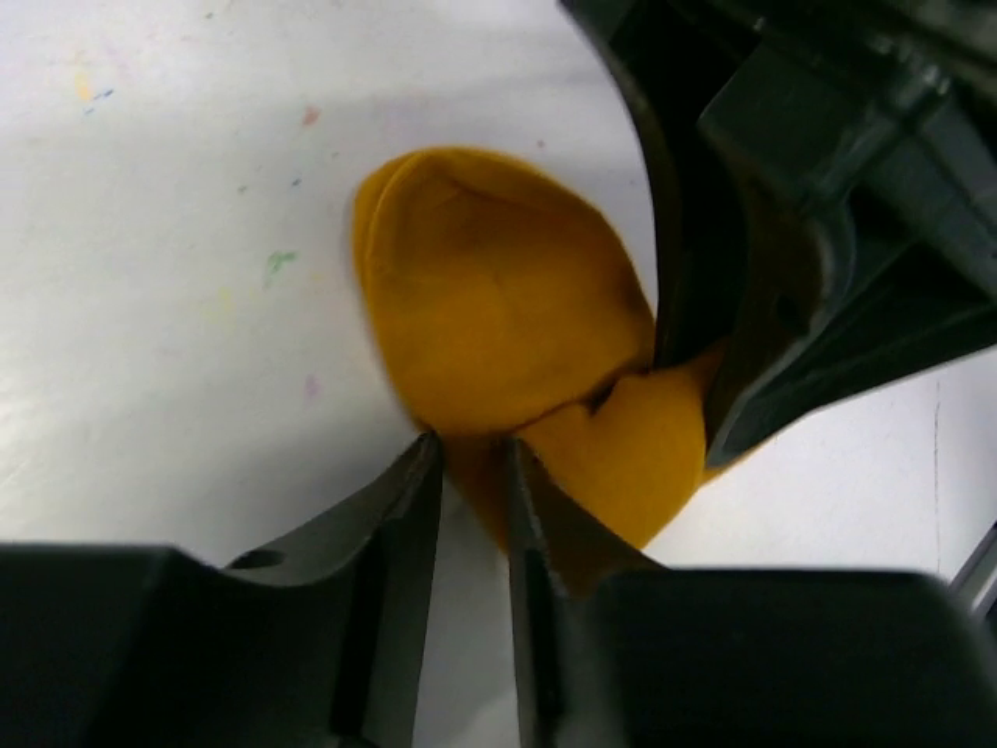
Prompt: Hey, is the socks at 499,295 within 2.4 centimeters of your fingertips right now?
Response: No.

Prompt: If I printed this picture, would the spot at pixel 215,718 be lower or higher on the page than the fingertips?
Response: Lower.

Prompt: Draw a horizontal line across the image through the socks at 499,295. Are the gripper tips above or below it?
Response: Below.

